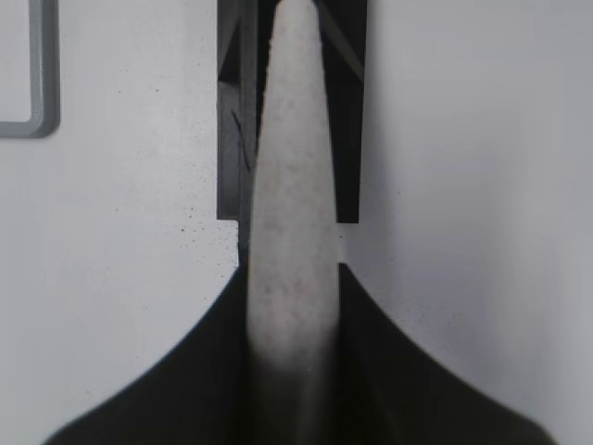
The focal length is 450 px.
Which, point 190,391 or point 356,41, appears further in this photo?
point 356,41

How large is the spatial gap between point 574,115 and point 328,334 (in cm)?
22.5

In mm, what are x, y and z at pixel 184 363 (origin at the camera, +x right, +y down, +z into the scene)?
(-19, 26, 75)

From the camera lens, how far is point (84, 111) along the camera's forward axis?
24.9cm

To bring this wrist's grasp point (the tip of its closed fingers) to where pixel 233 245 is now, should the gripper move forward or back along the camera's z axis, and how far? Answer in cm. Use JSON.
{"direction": "forward", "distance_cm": 13.6}

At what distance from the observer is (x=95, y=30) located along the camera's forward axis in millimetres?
244

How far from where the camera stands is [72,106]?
249mm

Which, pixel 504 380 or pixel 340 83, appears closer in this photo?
pixel 340 83

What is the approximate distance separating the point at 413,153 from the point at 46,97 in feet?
0.654

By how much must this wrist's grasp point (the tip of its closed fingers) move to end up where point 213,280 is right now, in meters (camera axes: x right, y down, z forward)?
(-0.047, 0.017, 0.139)

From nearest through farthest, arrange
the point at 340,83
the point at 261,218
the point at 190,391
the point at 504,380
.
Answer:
the point at 190,391 < the point at 261,218 < the point at 340,83 < the point at 504,380

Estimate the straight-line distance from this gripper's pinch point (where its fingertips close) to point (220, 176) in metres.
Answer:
0.143

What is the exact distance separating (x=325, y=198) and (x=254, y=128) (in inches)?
1.47

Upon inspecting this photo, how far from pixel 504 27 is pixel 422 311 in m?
0.159

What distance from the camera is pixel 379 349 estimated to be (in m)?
0.079

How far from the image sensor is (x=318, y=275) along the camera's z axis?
0.087 m

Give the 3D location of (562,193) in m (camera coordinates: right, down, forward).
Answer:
(0.144, -0.007, 0.250)

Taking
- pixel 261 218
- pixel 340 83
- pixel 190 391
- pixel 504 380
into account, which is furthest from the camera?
pixel 504 380

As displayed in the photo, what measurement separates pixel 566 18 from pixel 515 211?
0.341 feet

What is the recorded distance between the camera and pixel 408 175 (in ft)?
0.822

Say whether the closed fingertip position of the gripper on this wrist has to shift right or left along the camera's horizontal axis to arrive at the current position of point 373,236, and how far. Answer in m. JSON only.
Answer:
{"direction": "right", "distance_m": 0.044}

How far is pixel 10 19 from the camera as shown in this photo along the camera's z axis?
0.239 meters

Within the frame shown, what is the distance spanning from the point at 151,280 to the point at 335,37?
6.72 inches

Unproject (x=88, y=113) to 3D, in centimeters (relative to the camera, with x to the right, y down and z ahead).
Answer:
(-11.4, -5.0, 25.0)

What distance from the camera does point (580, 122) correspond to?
24.5cm

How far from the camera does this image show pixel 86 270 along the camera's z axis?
0.260m
